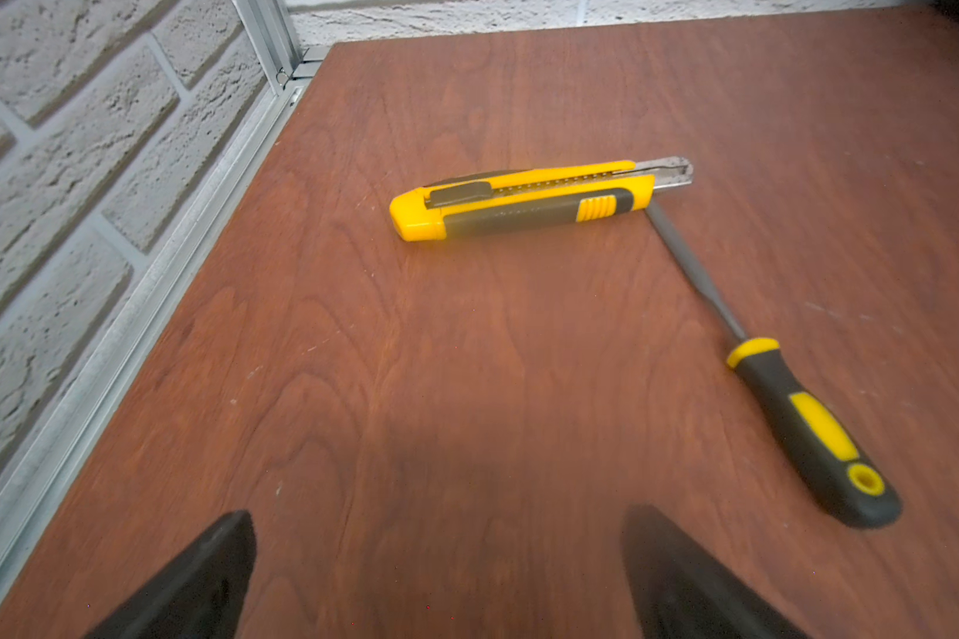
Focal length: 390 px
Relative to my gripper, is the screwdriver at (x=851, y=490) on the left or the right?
Right.
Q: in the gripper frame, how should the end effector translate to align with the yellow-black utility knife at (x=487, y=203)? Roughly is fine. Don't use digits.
Right by twenty-three millimetres; up by thirty-three millimetres.
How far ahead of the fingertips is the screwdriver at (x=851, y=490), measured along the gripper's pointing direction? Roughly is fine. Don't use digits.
Eighteen millimetres.
